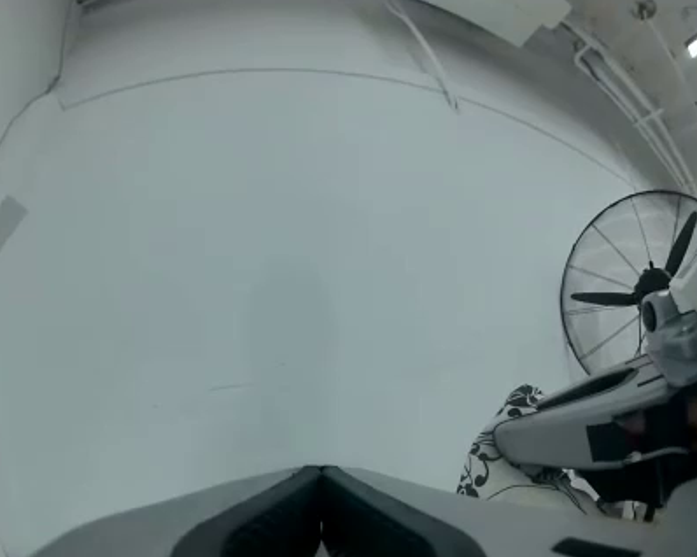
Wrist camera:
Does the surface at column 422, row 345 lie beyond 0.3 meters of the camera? Yes
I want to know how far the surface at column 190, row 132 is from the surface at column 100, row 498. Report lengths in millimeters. Straight line: 1132 millimeters.
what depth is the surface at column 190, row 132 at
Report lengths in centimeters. Around 77.1 centimeters.
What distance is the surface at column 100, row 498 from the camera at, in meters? Approximately 0.346 meters.
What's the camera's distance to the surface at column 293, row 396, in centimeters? The camera is 60.0 centimeters from the surface at column 293, row 396.
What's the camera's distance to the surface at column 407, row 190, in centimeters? Around 92.8 centimeters.
